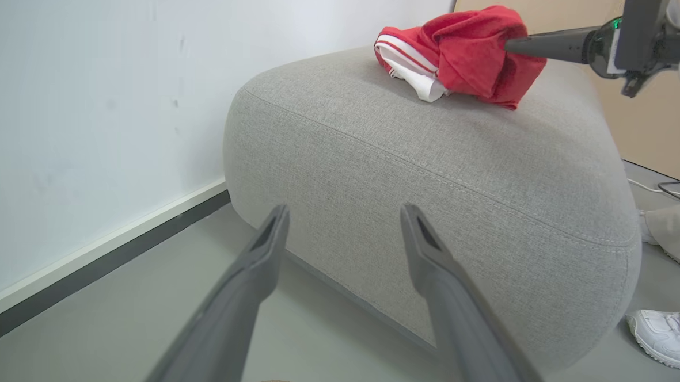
### I want the one farther from the camera, the spot at pixel <573, 378> or the spot at pixel <336, 114>.
Farther: the spot at pixel <573, 378>

### Ranking the spot at pixel <48, 303> and the spot at pixel <642, 289> by distance from the camera, which comes out farther?
the spot at pixel <642, 289>

### Distance of the spot at pixel <490, 118> from the lens?
About 34.7 centimeters from the camera.

### How distant is the spot at pixel <48, 303> from the spot at pixel <482, 254>?
The distance is about 63.7 centimeters.

